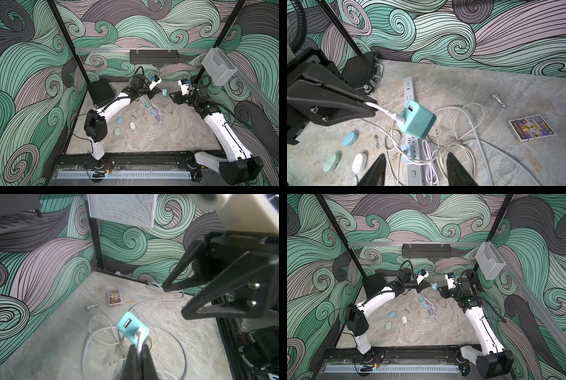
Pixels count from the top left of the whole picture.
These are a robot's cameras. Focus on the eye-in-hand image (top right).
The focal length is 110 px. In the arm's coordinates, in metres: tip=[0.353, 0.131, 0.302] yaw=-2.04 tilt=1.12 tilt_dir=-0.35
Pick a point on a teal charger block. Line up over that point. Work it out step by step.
Teal charger block: at (416, 119)
Spot straight below the gripper: (436, 176)
Error right in the picture ~ -0.003 m
Error up in the picture ~ 0.046 m
Picture right, in the arm's axes = (cos(yaw), sin(yaw)) = (cos(-2.04), sin(-2.04)) = (-0.452, -0.892)
Picture up, in the arm's axes = (-sin(yaw), cos(yaw)) = (0.892, -0.452)
Move = error right * picture right + error up * picture up = -0.003 * (-0.452, -0.892) + 0.046 * (0.892, -0.452) = (0.042, -0.018) m
Target = tip + move = (0.353, 0.131) + (0.042, -0.018) = (0.395, 0.113) m
Length of the move = sqrt(0.042**2 + (-0.018)**2) = 0.046 m
Lined up already (within 0.02 m)? 0.046 >= 0.02, so no
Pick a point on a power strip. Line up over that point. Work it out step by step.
Power strip: at (413, 177)
Spot straight below the gripper: (436, 176)
Error right in the picture ~ -0.065 m
Error up in the picture ~ -0.003 m
Picture right, in the arm's axes = (cos(yaw), sin(yaw)) = (cos(-2.04), sin(-2.04)) = (-0.452, -0.892)
Picture up, in the arm's axes = (-sin(yaw), cos(yaw)) = (0.892, -0.452)
Move = error right * picture right + error up * picture up = -0.065 * (-0.452, -0.892) + (-0.003) * (0.892, -0.452) = (0.027, 0.059) m
Target = tip + move = (0.353, 0.131) + (0.027, 0.059) = (0.380, 0.190) m
Length of the move = sqrt(0.027**2 + 0.059**2) = 0.065 m
Lined up already (within 0.02 m)? 0.065 >= 0.02, so no
